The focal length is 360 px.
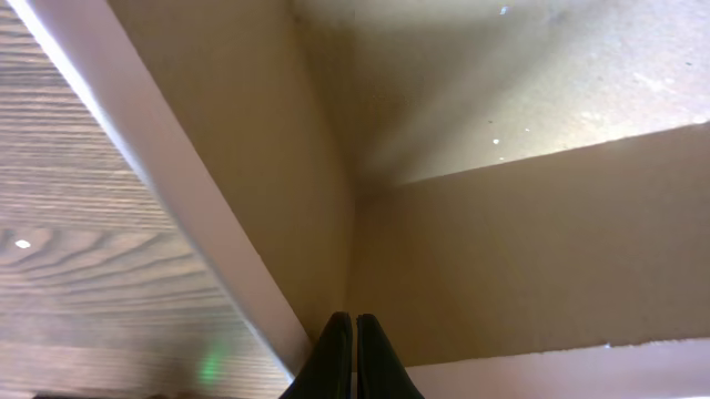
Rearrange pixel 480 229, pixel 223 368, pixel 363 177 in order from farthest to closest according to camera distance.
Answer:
1. pixel 223 368
2. pixel 363 177
3. pixel 480 229

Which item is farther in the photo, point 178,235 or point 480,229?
point 178,235

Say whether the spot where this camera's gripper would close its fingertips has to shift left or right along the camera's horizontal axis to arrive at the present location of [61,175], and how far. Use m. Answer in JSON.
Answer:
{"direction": "left", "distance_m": 0.149}

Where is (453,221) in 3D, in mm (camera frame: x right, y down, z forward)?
(37, 8, 140)

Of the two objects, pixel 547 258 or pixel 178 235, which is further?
pixel 178 235

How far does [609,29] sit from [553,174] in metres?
0.053

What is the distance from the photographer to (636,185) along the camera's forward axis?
0.410 ft

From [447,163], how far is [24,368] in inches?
15.25

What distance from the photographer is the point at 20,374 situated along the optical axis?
310mm

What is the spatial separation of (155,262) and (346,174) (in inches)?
5.27

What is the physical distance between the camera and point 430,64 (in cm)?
13.4

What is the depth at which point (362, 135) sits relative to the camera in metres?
0.152

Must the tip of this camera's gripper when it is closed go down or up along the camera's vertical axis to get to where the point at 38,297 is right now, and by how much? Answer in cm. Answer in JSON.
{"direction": "down", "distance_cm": 3.2}

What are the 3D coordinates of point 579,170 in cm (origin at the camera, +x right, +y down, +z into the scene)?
(8.6, -1.2, 13.8)

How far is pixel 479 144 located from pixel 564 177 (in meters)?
0.034

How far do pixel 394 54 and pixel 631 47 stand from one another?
0.083 metres

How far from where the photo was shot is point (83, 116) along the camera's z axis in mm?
161

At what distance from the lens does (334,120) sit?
0.149m

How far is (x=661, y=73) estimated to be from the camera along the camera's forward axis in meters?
0.129

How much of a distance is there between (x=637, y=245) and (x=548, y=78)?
0.216ft

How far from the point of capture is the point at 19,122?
6.51 inches

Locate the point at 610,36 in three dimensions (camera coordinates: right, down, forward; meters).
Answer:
(0.088, -0.057, 0.124)

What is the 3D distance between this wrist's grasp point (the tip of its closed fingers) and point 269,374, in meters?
0.213

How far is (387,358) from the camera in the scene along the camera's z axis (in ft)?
0.222

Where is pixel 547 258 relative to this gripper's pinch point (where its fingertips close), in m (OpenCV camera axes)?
(0.063, -0.015, 0.021)

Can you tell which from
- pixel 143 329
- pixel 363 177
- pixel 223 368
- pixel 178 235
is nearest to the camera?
pixel 363 177

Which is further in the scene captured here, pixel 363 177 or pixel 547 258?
pixel 363 177
